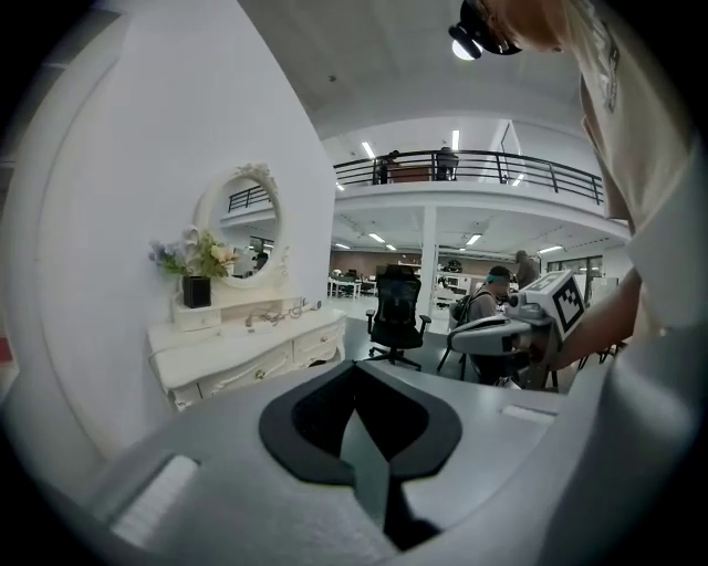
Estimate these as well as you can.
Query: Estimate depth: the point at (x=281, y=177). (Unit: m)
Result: ~0.966 m
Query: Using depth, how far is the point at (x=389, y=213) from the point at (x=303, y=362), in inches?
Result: ~144.1 in
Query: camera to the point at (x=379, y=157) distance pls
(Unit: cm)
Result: ~341.4 cm
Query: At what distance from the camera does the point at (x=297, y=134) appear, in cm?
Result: ~100.9 cm
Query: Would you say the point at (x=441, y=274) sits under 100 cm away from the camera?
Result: no
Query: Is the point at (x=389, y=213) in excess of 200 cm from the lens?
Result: yes
